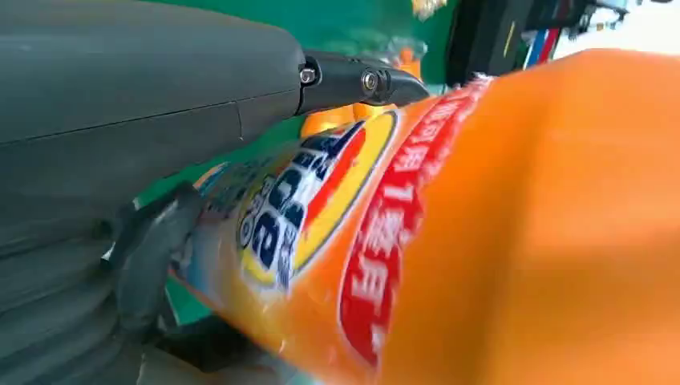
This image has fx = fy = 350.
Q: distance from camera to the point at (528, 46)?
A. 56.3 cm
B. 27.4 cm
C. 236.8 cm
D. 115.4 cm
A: C.
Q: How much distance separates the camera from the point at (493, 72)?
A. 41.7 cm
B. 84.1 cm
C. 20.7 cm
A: B.
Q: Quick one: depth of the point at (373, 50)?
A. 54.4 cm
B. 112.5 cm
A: A.
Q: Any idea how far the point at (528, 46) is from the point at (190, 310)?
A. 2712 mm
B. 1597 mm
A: A.
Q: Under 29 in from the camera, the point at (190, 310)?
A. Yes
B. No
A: A.
